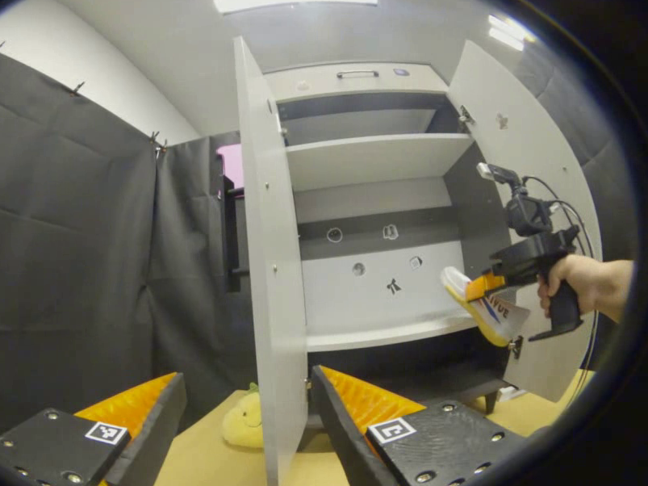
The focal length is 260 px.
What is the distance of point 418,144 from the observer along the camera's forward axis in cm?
61.8

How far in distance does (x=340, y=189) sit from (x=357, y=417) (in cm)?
75.4

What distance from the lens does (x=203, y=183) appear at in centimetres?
83.6

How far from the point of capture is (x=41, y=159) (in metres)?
0.434

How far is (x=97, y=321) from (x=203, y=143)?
2.917ft

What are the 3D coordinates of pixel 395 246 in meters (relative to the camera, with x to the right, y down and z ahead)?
(0.211, 0.011, 0.742)

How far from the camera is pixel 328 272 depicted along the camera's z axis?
0.731 meters

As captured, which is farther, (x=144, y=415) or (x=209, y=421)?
(x=209, y=421)

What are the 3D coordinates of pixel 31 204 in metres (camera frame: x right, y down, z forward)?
(-0.897, -0.154, 0.402)

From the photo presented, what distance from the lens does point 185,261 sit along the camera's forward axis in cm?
76.6

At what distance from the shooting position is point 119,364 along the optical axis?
586 millimetres

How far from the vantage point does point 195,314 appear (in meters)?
0.730

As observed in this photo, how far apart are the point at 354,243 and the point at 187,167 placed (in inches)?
27.20

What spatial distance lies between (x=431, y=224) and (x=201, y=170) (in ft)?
2.692

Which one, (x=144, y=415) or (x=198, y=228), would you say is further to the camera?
(x=198, y=228)

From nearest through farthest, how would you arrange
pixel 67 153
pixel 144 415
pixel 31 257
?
pixel 144 415 < pixel 31 257 < pixel 67 153

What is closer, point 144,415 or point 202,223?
point 144,415

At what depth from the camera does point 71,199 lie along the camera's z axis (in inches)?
23.26

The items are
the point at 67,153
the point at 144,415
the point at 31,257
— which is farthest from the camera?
the point at 67,153

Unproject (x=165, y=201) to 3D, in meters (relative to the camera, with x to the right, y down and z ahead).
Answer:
(-0.575, -0.181, 0.808)

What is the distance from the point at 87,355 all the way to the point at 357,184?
1.136 meters

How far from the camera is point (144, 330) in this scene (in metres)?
0.678

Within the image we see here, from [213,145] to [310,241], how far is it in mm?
581
